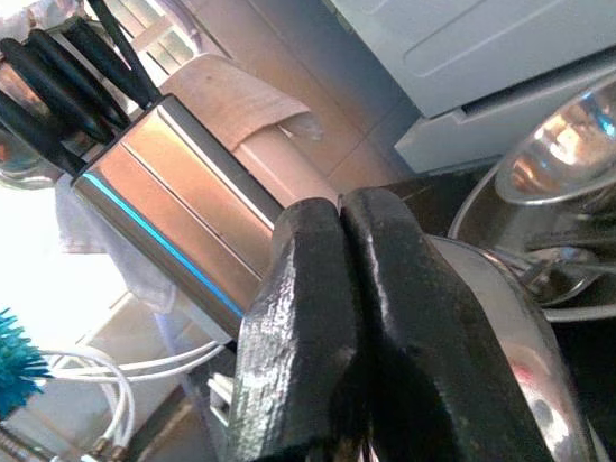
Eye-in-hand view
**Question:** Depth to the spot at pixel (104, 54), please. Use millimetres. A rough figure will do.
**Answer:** Roughly 291 mm

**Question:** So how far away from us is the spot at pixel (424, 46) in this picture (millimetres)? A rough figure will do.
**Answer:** Roughly 418 mm

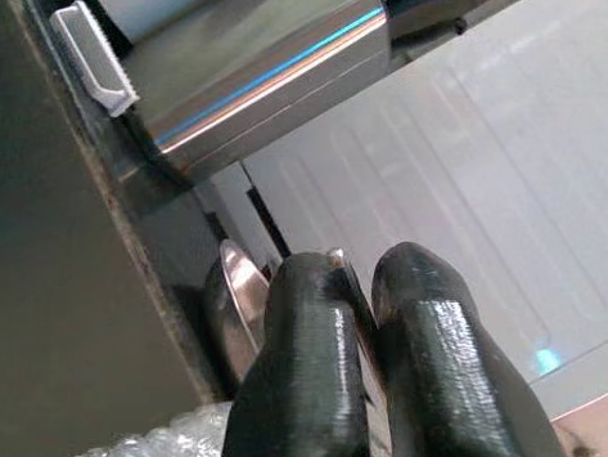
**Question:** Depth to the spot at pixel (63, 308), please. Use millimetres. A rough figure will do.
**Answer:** Roughly 301 mm

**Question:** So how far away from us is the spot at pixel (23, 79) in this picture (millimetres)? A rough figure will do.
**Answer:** Roughly 332 mm

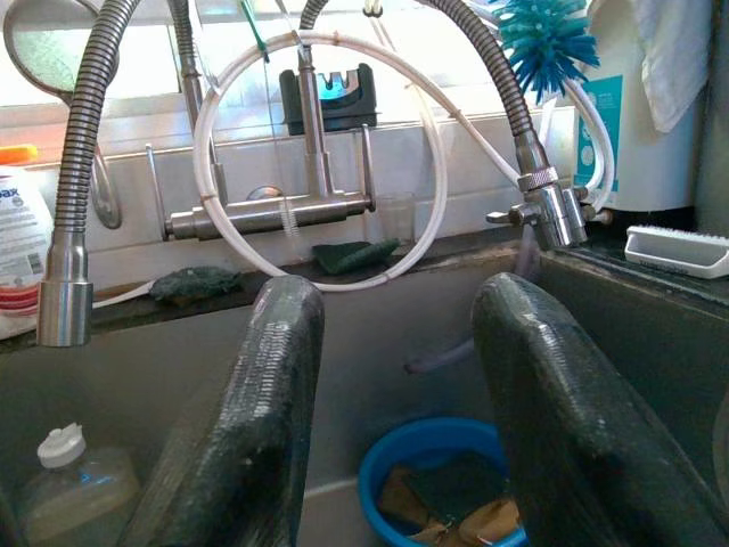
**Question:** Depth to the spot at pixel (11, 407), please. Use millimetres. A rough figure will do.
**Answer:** Roughly 350 mm

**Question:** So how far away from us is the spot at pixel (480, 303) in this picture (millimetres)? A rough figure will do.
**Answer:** Roughly 99 mm

